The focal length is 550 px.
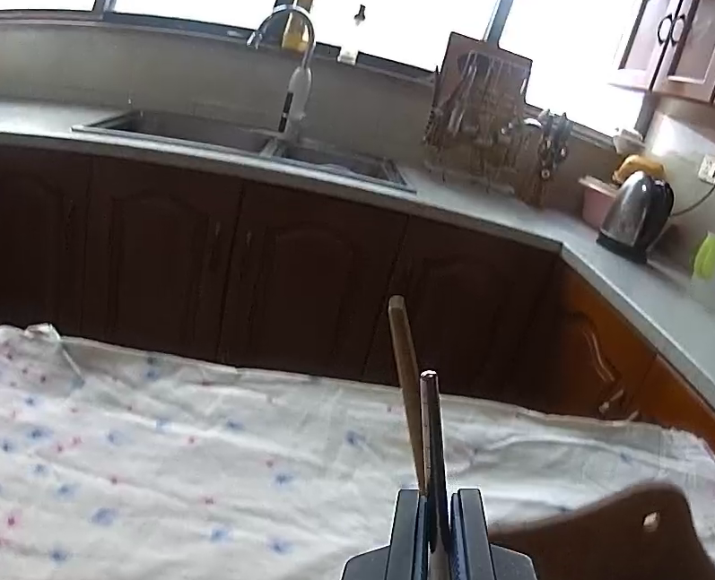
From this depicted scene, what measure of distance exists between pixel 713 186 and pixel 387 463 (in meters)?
1.64

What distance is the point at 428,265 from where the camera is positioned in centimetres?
126.2

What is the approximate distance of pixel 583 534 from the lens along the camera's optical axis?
15.7cm

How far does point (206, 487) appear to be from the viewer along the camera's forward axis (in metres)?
0.35

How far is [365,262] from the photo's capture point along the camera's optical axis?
125.2cm

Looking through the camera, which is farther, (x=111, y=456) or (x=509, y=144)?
(x=509, y=144)

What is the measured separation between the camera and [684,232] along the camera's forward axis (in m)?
1.60

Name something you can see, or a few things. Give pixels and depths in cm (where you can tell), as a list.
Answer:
- wooden stick (406, 381)
- sink (252, 148)
- thin metal utensil handle (429, 435)
- kettle (638, 211): 146.8 cm
- floral cloth (91, 524): 29.3 cm

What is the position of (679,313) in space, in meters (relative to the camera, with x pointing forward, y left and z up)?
(0.967, -0.622, -0.035)

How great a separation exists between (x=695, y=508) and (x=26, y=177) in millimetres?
1385

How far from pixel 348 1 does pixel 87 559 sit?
207.0 centimetres

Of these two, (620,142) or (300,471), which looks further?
(620,142)

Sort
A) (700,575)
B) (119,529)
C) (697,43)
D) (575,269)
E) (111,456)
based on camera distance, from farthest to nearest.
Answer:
(697,43) → (575,269) → (111,456) → (119,529) → (700,575)

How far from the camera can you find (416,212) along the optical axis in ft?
3.99

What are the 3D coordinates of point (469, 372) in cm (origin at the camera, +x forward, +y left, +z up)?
(137.3, -27.8, -20.4)

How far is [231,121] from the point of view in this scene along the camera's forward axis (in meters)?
1.81

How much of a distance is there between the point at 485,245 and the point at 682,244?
32.19 inches

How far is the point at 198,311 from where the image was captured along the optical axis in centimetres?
127.3
